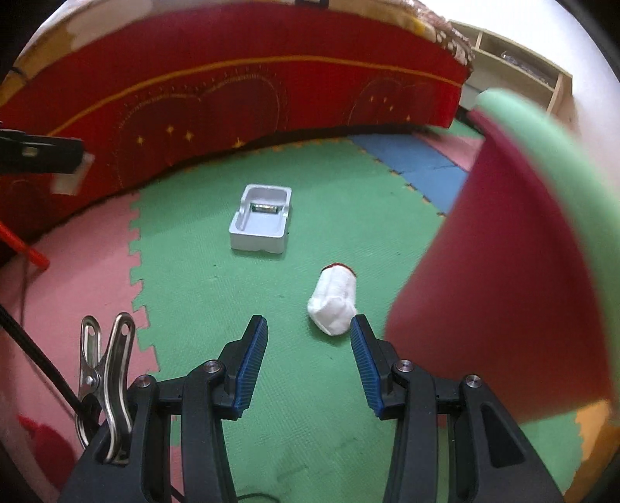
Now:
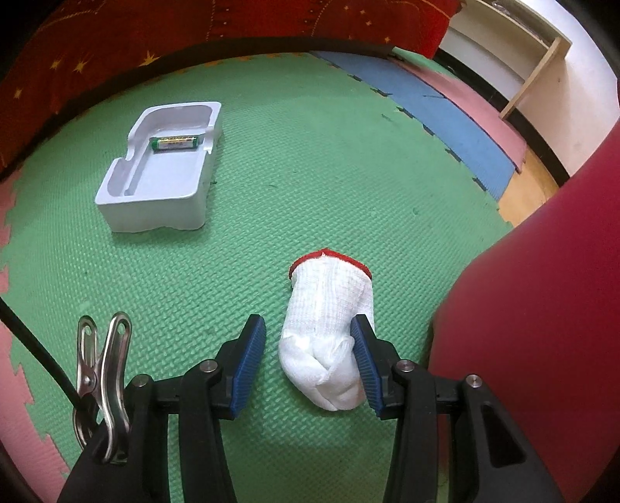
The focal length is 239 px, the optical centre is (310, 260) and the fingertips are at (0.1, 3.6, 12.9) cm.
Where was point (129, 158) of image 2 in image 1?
[242, 212]
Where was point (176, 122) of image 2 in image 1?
[266, 196]
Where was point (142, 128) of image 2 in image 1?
[247, 197]
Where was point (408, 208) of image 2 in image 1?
[393, 251]
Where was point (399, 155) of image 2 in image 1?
[396, 220]
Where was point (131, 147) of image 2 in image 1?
[243, 207]
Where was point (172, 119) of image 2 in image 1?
[263, 194]
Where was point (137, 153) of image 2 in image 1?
[245, 210]
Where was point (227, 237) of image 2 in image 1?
[294, 259]
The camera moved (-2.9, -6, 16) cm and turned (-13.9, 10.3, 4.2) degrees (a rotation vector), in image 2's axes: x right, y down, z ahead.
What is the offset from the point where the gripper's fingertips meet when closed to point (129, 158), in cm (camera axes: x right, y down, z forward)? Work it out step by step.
Same point in image 1: (242, 212)
Lens distortion: too large to triangulate
Estimated depth: about 13.4 cm
Right of the camera: about -14.2 cm
Down from the camera: about -8.0 cm
Offset = (right, down, depth) - fingertips = (-14.2, -8.0, 13.4) - (0.1, 3.6, 12.9) = (-14.3, -11.6, 0.5) cm
If I closed now, would that point be between the fingertips? no
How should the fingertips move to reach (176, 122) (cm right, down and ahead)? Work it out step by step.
Same point in image 1: (266, 196)
Lens distortion: too large to triangulate
Estimated depth: about 16.0 cm
Right of the camera: about -11.8 cm
Down from the camera: about -12.1 cm
Offset = (right, down, depth) - fingertips = (-11.8, -12.1, 16.0) - (0.1, 3.6, 12.9) = (-11.9, -15.7, 3.1) cm
If I closed now, would that point be between the fingertips? no
